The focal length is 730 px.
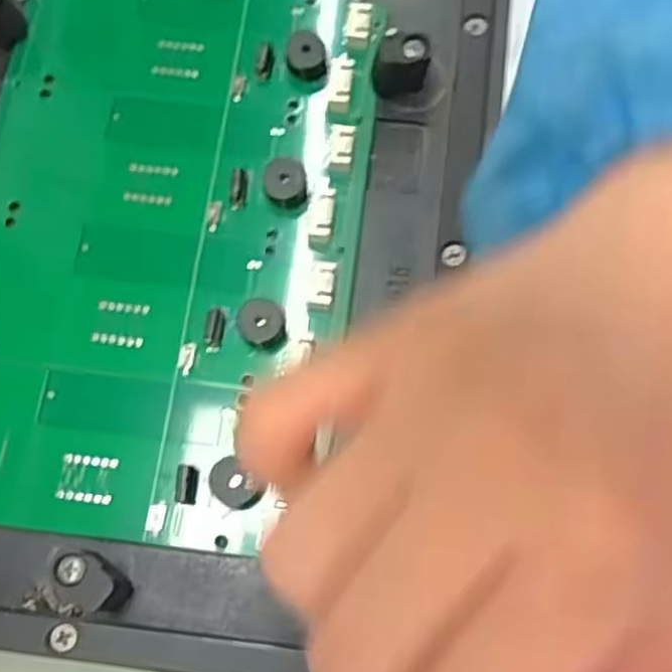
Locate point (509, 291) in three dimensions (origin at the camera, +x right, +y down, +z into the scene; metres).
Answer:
(0.033, -0.008, 0.140)

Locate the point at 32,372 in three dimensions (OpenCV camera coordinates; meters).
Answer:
(-0.088, 0.011, 0.217)

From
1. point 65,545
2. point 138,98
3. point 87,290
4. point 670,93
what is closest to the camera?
point 670,93

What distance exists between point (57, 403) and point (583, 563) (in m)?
0.161

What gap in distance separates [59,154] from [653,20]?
6.89 inches

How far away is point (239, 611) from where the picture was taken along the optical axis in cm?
19.3

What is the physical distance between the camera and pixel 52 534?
7.91 inches

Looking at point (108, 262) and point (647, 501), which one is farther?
point (108, 262)

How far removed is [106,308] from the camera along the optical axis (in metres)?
0.223

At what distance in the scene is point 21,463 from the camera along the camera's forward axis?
8.19 inches

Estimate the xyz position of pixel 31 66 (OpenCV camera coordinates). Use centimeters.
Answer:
(-9.9, -8.7, 25.0)

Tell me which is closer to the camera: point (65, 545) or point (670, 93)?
point (670, 93)

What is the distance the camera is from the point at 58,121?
0.244 meters

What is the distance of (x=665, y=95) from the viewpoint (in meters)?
0.150

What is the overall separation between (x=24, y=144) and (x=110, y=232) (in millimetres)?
44

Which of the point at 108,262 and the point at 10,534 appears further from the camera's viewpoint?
the point at 108,262

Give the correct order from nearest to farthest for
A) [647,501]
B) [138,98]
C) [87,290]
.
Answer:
[647,501] → [87,290] → [138,98]

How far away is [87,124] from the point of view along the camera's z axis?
0.243 meters

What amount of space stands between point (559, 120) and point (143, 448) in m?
0.138

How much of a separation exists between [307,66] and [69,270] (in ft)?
0.321

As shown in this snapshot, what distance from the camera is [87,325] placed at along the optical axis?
0.726 ft

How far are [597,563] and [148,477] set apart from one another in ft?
0.450

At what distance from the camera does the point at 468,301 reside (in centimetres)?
14.1
